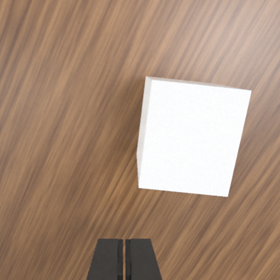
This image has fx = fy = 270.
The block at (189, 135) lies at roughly 8.0cm from the camera.
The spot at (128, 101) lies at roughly 11.0cm from the camera.
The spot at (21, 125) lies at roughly 11.1cm from the camera.
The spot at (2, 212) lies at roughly 12.2cm from the camera.
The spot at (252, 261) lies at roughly 13.3cm from the camera.
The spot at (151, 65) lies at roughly 10.7cm from the camera.
